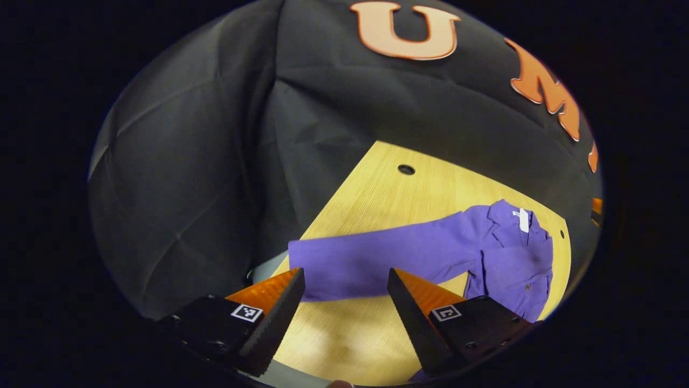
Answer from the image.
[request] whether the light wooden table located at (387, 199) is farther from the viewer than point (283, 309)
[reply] yes
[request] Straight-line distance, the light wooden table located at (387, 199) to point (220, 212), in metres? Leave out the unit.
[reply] 0.506
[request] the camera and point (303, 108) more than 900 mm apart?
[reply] no
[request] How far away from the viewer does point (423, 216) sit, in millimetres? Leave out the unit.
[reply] 362
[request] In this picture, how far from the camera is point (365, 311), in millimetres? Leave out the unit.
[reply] 217
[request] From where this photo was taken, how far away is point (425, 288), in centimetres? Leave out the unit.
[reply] 10.4
